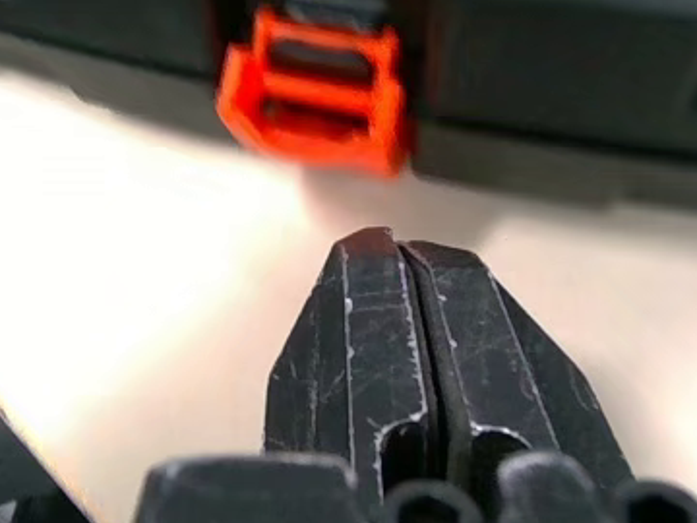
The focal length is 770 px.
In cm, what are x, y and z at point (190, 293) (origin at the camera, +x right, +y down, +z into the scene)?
(-3.0, 0.6, 14.8)

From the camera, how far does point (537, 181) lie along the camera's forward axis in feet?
0.443

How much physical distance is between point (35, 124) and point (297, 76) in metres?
0.075

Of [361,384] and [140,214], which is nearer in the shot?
[361,384]

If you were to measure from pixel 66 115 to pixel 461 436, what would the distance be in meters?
0.133

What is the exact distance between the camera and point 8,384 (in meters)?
0.145

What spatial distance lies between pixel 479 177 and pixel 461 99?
2.4cm

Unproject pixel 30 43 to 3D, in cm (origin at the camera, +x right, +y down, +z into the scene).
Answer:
(-6.1, -4.2, 14.5)

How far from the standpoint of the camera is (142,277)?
0.150 metres

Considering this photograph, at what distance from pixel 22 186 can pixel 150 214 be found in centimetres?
3.0

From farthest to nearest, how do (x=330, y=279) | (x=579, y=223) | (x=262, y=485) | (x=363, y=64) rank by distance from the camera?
(x=579, y=223), (x=363, y=64), (x=330, y=279), (x=262, y=485)

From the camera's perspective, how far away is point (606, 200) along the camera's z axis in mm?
138

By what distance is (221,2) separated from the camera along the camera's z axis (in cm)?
12.0

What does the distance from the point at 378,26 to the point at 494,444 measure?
75 millimetres

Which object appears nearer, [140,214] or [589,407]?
[589,407]

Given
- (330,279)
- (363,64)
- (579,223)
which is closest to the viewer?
(330,279)

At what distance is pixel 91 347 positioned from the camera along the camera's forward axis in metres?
0.146

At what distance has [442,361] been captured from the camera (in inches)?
2.72

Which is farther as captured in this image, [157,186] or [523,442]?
[157,186]

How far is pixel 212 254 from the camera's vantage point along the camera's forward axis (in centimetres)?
15.0

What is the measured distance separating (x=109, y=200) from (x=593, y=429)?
0.391ft

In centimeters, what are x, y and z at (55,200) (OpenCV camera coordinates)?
(-6.1, -1.3, 15.8)

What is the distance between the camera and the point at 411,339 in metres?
0.069
